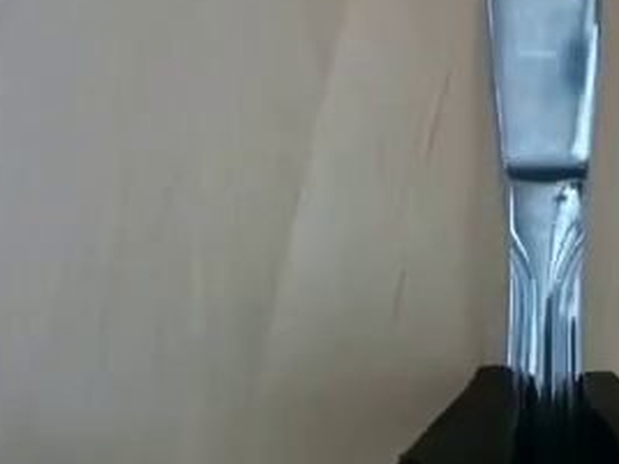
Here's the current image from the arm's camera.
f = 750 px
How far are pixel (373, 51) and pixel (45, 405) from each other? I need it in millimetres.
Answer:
Around 67 millimetres.
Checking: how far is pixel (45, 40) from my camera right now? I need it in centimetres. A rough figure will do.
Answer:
Around 12 centimetres.
